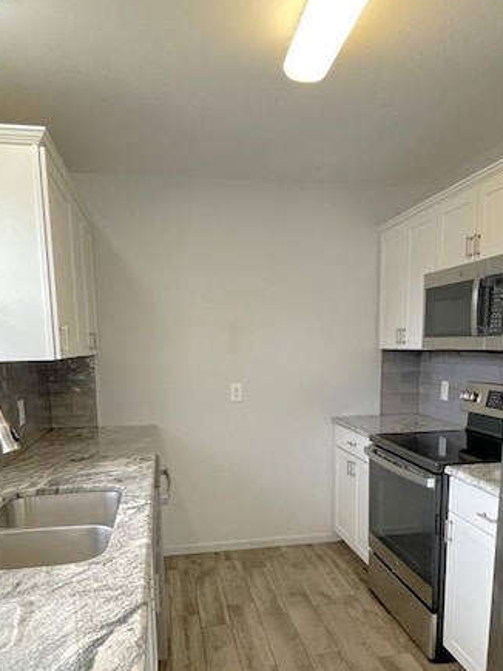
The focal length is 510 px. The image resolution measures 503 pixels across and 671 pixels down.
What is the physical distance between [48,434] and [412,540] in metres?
2.25

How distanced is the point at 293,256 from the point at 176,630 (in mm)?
2462

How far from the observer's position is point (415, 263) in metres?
3.15

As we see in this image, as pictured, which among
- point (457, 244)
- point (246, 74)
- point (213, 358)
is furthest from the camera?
point (213, 358)

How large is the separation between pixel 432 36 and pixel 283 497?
2714 millimetres

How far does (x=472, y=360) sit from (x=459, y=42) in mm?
1620

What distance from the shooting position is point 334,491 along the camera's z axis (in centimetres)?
356

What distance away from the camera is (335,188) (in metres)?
3.70

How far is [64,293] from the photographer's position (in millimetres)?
2243

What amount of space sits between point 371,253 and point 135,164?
5.40 ft

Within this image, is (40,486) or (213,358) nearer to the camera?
(40,486)

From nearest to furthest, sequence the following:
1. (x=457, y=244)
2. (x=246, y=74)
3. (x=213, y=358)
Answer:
(x=246, y=74)
(x=457, y=244)
(x=213, y=358)

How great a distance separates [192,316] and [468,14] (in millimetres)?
2163

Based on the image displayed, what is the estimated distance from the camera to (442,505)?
214 centimetres

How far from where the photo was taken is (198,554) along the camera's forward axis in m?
3.37

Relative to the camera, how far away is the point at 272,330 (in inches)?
141

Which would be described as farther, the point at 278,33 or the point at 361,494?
the point at 361,494

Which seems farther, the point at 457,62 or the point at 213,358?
the point at 213,358

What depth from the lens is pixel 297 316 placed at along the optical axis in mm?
3614

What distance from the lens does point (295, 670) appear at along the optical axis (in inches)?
81.6

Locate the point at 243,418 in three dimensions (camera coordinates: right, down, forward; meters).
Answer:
(-0.06, 0.62, 3.52)

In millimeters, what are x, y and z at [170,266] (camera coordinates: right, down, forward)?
(-526, -400, 3477)

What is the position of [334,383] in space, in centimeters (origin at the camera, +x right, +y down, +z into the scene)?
(59, 38, 363)
